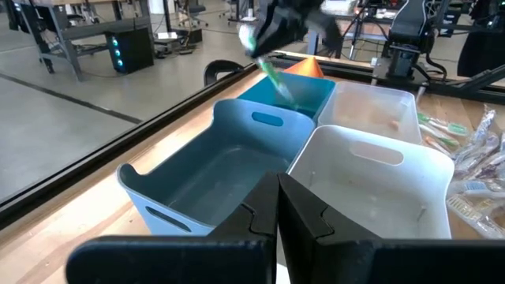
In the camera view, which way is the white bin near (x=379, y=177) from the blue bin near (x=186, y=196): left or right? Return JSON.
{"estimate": "right"}

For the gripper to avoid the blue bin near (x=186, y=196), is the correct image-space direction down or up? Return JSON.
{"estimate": "up"}

